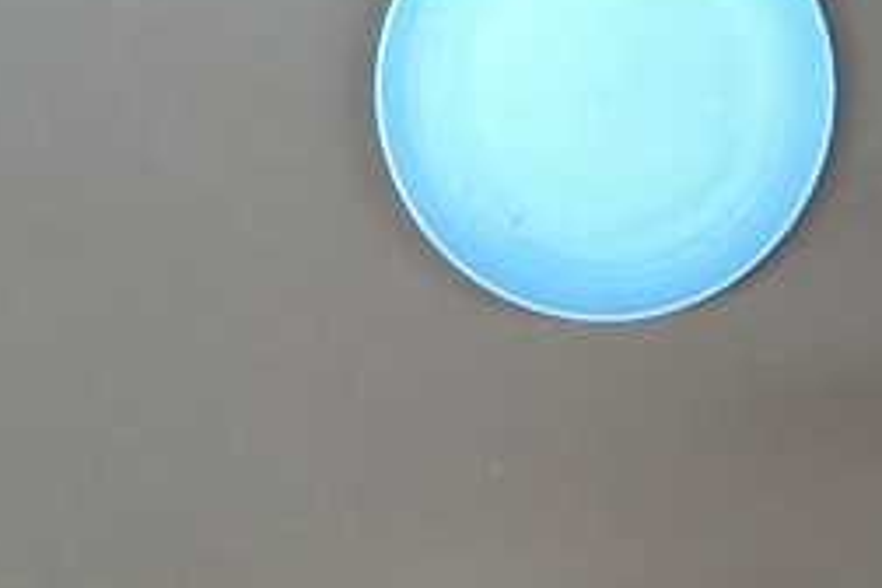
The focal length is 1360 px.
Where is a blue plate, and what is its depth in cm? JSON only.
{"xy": [607, 75], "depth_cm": 60.5}
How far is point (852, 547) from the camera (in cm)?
65.1
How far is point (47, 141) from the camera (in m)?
0.625
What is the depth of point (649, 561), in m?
0.657
